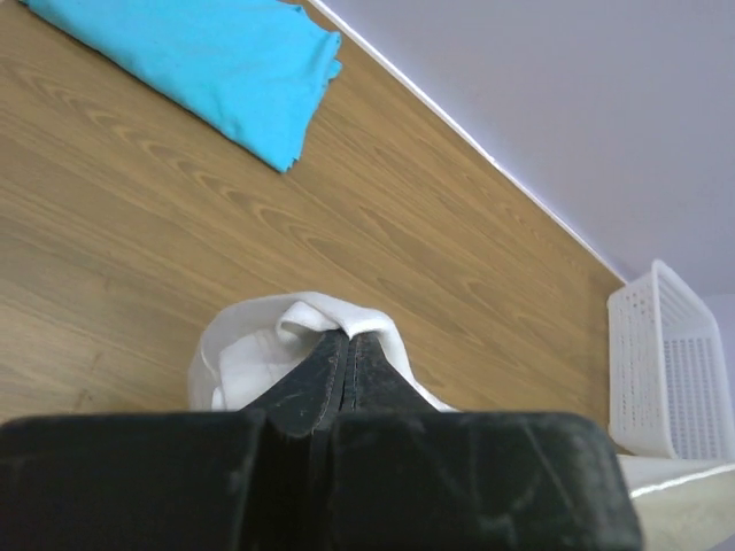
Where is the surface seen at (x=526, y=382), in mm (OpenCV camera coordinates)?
(220, 142, 631)

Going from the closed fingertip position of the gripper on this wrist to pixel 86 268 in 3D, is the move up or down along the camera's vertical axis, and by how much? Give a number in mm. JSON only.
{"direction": "up", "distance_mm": 27}

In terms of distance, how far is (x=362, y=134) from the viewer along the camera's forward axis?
0.562 metres

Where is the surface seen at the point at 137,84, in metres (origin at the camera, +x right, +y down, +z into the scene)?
(-0.211, -0.179, 0.402)

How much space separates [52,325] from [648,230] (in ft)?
2.881

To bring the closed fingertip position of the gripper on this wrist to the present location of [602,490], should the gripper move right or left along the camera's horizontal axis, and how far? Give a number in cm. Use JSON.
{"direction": "right", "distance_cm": 2.2}

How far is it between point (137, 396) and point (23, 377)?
0.073 meters

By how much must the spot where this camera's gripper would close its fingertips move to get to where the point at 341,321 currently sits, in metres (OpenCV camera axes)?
(-0.003, -0.004, -0.014)

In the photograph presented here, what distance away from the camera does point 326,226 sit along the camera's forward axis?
0.491 m

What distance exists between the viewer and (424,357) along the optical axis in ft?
1.733

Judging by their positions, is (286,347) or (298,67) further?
(298,67)

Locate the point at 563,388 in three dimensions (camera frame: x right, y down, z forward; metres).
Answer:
(0.294, 0.163, 0.682)

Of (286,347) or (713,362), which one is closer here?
(286,347)

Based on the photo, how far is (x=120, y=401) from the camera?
33.2 centimetres

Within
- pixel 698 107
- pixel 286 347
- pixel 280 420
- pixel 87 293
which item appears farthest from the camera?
pixel 698 107

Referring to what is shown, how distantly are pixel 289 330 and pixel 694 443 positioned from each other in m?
0.928

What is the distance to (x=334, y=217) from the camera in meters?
0.501

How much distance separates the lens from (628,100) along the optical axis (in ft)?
1.977

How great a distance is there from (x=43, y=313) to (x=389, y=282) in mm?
331

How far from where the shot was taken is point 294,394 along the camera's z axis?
0.284 ft

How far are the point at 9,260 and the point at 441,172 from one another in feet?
1.650

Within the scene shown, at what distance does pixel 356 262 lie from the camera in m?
0.503

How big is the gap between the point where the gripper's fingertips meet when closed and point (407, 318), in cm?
38.2

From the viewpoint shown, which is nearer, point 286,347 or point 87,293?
point 286,347

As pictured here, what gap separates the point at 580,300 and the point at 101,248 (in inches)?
28.58

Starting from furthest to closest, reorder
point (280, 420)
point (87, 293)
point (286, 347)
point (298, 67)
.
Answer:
point (298, 67)
point (87, 293)
point (286, 347)
point (280, 420)

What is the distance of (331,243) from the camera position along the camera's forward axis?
1.602 feet
